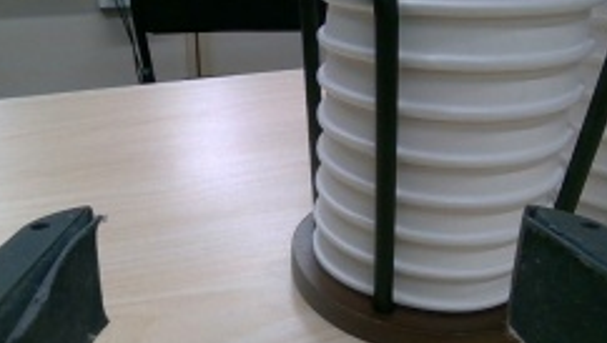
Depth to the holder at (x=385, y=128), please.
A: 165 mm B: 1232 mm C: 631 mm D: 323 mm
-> A
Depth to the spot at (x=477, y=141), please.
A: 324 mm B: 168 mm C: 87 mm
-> B
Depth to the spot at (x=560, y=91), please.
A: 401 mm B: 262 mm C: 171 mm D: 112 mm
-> C
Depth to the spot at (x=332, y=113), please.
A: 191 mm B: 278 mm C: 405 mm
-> A
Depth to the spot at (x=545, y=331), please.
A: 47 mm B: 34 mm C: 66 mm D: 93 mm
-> D
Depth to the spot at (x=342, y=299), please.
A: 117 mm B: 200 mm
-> B
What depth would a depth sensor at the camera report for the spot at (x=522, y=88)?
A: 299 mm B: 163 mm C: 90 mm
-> B
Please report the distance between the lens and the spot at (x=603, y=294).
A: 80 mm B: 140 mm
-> A
